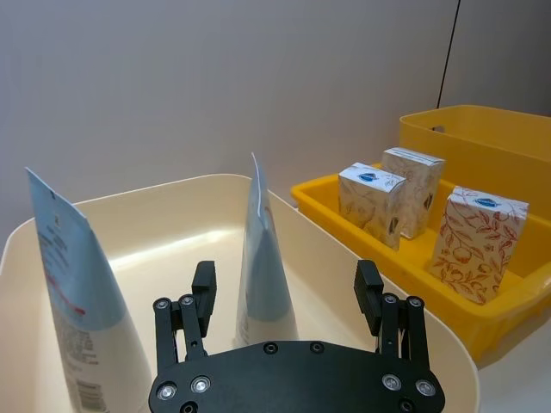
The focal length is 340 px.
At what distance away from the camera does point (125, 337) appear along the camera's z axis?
179mm

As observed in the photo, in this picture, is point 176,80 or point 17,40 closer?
point 17,40

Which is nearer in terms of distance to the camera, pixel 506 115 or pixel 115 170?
pixel 115 170

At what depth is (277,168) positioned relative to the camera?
46.6 centimetres

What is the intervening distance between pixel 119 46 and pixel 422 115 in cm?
44.3

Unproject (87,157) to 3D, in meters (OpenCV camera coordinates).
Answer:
(-0.190, -0.052, 0.342)

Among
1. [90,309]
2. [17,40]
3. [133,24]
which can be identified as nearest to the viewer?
[90,309]

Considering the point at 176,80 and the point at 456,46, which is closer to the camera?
the point at 176,80

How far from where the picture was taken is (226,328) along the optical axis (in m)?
0.307

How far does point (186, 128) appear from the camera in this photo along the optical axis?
1.244 ft

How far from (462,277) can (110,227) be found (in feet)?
1.210

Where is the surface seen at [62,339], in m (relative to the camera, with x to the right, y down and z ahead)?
(-0.113, 0.070, 0.178)

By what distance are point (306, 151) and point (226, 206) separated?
0.141 meters

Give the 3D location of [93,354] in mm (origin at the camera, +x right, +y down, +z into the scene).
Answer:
(-92, 75, 171)

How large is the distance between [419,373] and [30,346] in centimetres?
28.9

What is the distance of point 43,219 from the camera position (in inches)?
6.56

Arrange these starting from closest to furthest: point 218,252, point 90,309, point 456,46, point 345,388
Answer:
1. point 345,388
2. point 90,309
3. point 218,252
4. point 456,46

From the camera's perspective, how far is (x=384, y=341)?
14.1cm

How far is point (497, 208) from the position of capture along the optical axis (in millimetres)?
285

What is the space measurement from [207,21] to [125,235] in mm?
246

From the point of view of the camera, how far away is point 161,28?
0.325m

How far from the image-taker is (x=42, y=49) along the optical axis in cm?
28.7

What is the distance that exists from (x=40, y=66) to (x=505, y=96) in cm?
77.2
